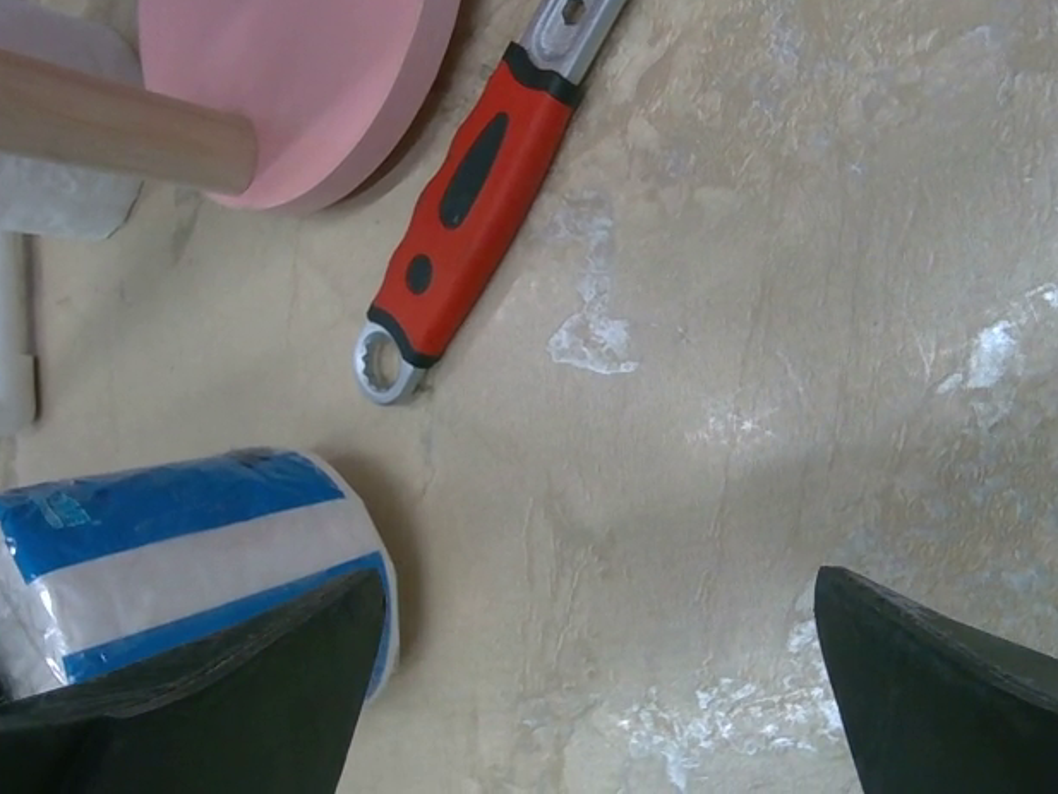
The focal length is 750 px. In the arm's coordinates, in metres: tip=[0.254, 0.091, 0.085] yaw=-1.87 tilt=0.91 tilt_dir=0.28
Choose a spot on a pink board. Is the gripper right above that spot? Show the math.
Pink board: at (300, 48)
Going straight down, the gripper lands at: (749, 516)
Error right in the picture ≈ -0.151 m
Error up in the picture ≈ 0.155 m
Picture right, in the arm's axes = (cos(yaw), sin(yaw)) = (cos(-1.87), sin(-1.87)) = (-0.295, -0.956)
Picture up, in the arm's axes = (-sin(yaw), cos(yaw)) = (0.956, -0.295)
Move = error right * picture right + error up * picture up = -0.151 * (-0.295, -0.956) + 0.155 * (0.956, -0.295) = (0.193, 0.099) m
Goal = tip + move = (0.254, 0.091) + (0.193, 0.099) = (0.447, 0.190) m
Distance to move = sqrt(0.193^2 + 0.099^2) = 0.217 m
Lined up (within 0.02 m)? 0.217 >= 0.02, so no
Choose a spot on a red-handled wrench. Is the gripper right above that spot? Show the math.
Red-handled wrench: at (477, 198)
Going straight down, the gripper lands at: (749, 516)
Error right in the picture ≈ -0.083 m
Error up in the picture ≈ 0.097 m
Picture right, in the arm's axes = (cos(yaw), sin(yaw)) = (cos(-1.87), sin(-1.87)) = (-0.295, -0.956)
Picture up, in the arm's axes = (-sin(yaw), cos(yaw)) = (0.956, -0.295)
Move = error right * picture right + error up * picture up = -0.083 * (-0.295, -0.956) + 0.097 * (0.956, -0.295) = (0.117, 0.051) m
Goal = tip + move = (0.254, 0.091) + (0.117, 0.051) = (0.371, 0.142) m
Distance to move = sqrt(0.117^2 + 0.051^2) = 0.128 m
Lined up (within 0.02 m)? 0.128 >= 0.02, so no
